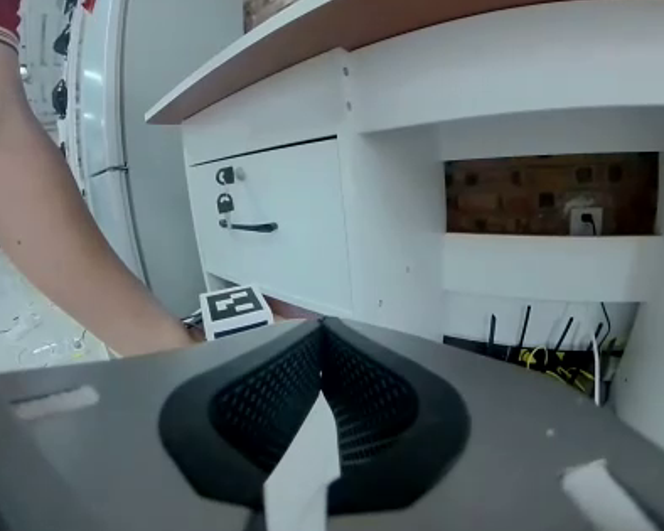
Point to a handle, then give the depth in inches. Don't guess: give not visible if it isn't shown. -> [265, 228], 11.3 in
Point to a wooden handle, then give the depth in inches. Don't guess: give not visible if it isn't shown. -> not visible
